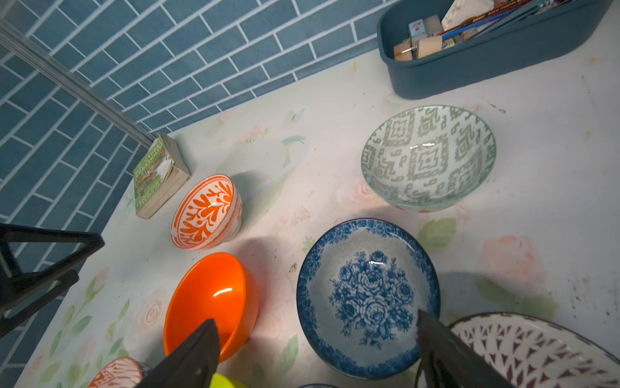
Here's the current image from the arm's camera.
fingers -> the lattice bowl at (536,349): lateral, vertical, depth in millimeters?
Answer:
142 millimetres to the right, then 53 millimetres down, then 23 millimetres forward
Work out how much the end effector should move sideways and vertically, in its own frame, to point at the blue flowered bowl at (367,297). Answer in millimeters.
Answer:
54 millimetres to the right, then 92 millimetres down
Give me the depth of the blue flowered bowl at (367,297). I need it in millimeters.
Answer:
219 millimetres
